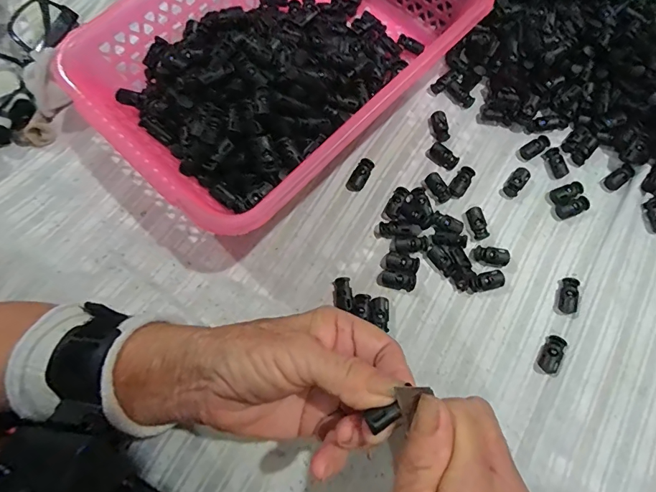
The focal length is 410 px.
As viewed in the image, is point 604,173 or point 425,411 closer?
point 425,411

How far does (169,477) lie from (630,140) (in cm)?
43.9

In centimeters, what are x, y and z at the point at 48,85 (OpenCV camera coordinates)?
(-23.9, -14.2, 37.9)

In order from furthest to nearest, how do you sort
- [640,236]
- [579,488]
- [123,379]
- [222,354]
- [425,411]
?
[640,236] → [579,488] → [123,379] → [222,354] → [425,411]

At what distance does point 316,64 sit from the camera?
31.2 centimetres

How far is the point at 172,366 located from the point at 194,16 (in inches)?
11.63

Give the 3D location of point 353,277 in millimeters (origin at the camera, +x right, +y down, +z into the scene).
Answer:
(23, 24, 336)

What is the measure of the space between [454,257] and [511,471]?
157 millimetres

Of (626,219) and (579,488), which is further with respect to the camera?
(626,219)

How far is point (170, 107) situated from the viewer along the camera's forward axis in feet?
1.072

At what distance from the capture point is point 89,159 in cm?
38.5

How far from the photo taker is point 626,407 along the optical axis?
11.35 inches

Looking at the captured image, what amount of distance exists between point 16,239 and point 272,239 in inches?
7.99

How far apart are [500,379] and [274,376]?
18.6cm

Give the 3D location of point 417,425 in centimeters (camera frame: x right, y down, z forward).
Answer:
(4.2, 7.9, 19.0)

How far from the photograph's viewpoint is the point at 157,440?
1.038ft

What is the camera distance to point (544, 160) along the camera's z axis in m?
0.339

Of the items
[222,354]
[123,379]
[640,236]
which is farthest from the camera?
[640,236]

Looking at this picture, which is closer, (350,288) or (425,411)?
(425,411)

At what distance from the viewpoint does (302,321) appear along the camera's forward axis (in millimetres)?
240

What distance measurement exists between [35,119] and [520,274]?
0.441 metres

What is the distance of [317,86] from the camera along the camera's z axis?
31.0 cm

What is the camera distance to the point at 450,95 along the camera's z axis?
1.187 feet
